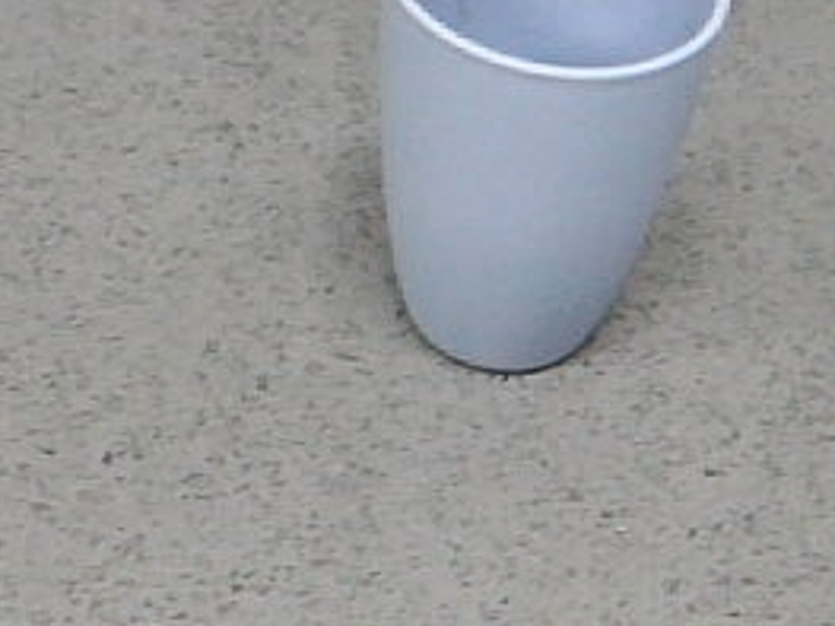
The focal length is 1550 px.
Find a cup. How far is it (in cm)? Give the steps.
Position in the image: (554, 4)
Edges: (382, 119), (687, 119)
Span in pixels = 687 − 382 = 305 px
Real span ≈ 7.1 cm
Depth = focal length × real span / span in pixels = 1550 × 7.1 / 305 = 36.1 cm
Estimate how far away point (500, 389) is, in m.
0.409
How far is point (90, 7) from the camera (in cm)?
48.6
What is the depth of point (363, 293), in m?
0.425
